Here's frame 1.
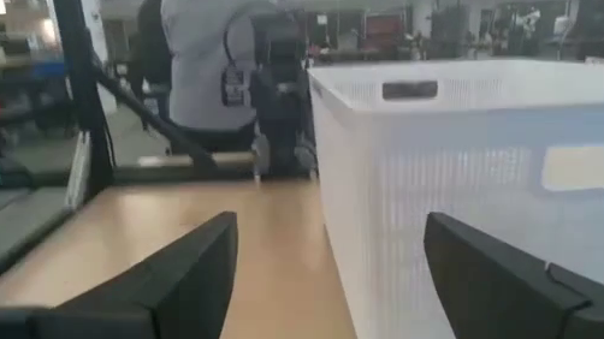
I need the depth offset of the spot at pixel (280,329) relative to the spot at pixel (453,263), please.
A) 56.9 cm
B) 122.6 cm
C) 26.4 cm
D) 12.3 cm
C
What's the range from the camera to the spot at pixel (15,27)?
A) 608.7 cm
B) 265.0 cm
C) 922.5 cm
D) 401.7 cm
D
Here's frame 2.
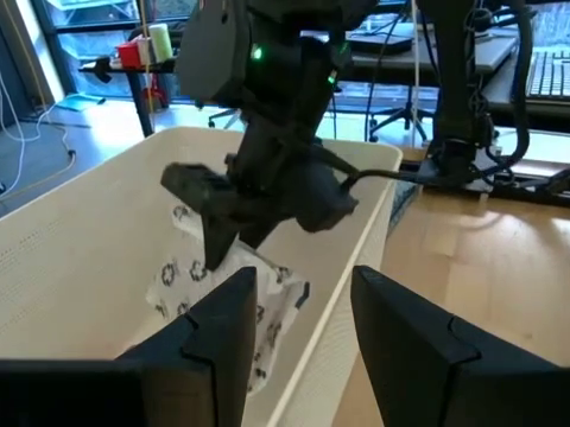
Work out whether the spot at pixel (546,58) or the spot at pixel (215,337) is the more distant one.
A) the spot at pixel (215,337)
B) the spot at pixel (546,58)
B
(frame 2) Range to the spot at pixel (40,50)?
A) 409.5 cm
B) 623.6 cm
A
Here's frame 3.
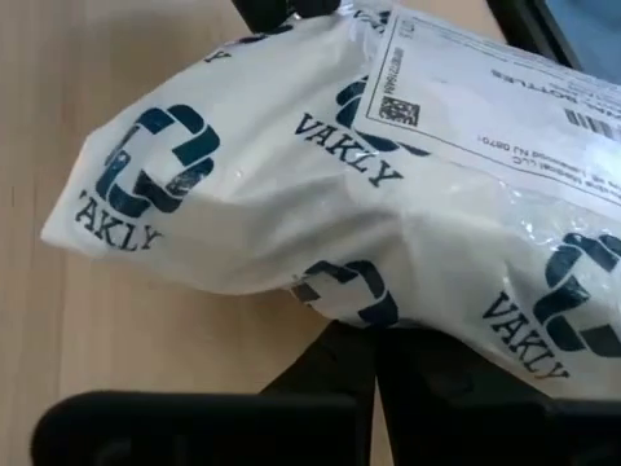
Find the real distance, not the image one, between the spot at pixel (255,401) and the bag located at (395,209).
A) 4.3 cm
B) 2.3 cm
A
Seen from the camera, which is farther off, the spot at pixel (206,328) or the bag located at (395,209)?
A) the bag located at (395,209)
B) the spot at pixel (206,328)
B
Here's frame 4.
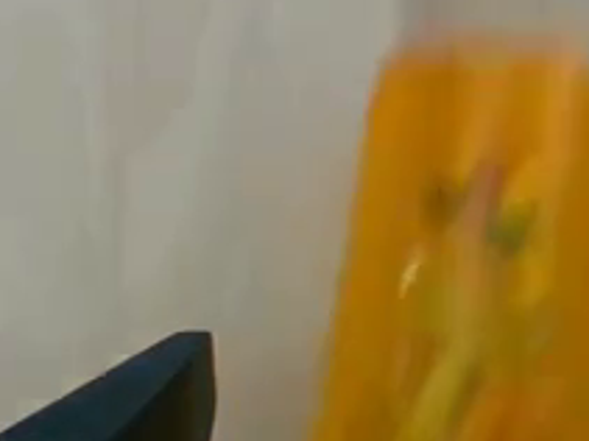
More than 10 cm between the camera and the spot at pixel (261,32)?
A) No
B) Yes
B
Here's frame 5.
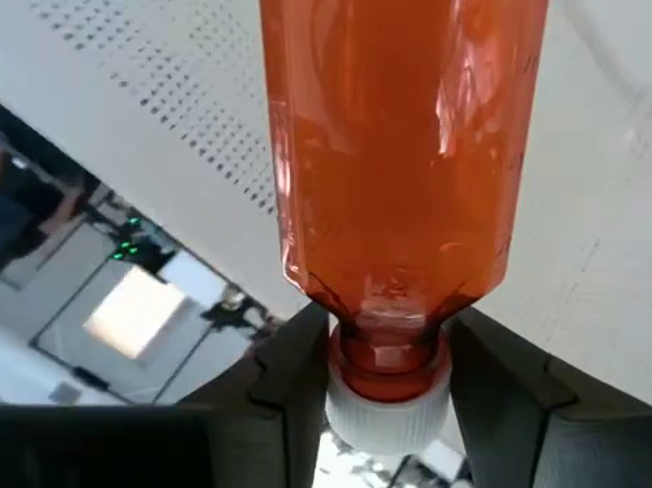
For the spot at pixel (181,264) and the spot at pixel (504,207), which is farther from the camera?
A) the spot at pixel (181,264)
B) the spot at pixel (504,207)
A
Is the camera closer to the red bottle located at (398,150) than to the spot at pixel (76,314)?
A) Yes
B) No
A
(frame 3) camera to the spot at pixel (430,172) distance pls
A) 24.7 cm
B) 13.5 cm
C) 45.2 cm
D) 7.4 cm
D
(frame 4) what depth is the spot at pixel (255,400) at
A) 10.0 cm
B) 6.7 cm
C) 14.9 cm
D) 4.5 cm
C
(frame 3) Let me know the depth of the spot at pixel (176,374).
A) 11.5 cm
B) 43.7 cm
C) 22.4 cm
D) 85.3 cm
A
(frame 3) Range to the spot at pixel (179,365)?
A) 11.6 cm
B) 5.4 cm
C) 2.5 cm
A
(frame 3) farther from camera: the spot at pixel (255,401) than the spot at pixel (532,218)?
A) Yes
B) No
B
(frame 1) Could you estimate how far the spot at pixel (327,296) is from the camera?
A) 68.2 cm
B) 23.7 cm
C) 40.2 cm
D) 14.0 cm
C
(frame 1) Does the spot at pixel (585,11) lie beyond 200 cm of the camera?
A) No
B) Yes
B
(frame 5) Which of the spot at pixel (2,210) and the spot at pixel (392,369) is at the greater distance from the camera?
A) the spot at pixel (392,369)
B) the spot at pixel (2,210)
B
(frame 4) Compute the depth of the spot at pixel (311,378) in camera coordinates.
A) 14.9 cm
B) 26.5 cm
A
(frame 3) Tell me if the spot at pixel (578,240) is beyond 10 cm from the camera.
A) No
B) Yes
A
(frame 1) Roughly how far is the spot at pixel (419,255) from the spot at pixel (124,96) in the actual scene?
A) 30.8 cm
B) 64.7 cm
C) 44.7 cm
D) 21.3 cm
B
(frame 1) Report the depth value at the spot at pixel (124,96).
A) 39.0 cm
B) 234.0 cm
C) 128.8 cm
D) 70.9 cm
D
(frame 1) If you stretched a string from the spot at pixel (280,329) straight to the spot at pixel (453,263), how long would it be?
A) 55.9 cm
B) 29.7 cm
B
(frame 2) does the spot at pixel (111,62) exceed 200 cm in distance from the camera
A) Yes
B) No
A
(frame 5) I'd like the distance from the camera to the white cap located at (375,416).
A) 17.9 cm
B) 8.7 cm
B
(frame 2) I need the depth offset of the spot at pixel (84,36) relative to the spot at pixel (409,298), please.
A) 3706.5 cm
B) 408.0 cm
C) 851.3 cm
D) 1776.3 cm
B
